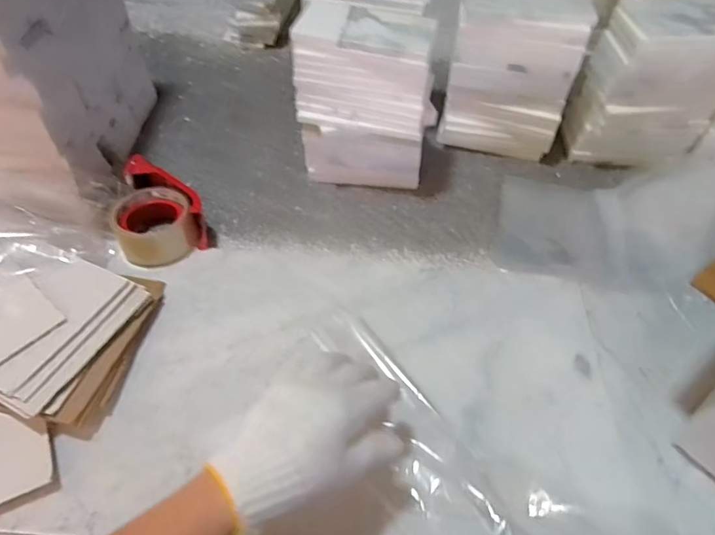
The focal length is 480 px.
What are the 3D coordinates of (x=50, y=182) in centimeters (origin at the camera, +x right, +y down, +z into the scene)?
(-35.1, -9.7, 53.9)

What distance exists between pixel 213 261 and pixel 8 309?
0.203 metres

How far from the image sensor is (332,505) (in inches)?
16.21

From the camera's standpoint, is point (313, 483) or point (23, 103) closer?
point (313, 483)

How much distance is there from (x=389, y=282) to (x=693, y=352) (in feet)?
1.091

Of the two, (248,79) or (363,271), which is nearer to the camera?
(363,271)

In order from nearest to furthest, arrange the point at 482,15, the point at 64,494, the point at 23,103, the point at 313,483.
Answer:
the point at 313,483 < the point at 64,494 < the point at 23,103 < the point at 482,15

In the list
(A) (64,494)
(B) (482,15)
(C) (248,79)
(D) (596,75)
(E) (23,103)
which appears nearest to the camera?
(A) (64,494)

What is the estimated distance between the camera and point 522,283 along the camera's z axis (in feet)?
1.852

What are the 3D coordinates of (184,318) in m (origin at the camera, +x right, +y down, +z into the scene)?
(-0.185, 0.055, 0.509)

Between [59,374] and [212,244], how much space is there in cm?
21.3

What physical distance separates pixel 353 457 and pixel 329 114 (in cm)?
39.3

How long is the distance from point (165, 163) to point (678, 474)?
0.695 meters

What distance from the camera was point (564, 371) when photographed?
1.641ft

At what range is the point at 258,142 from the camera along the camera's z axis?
71.4cm

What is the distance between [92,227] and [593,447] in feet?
1.926

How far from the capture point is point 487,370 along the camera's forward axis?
1.611 feet

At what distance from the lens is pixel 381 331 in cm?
50.9

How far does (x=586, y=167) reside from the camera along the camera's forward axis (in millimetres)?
716

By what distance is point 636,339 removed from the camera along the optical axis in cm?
52.6

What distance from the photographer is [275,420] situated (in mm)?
326

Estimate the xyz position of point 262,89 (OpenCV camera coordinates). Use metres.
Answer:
(-0.156, -0.292, 0.776)
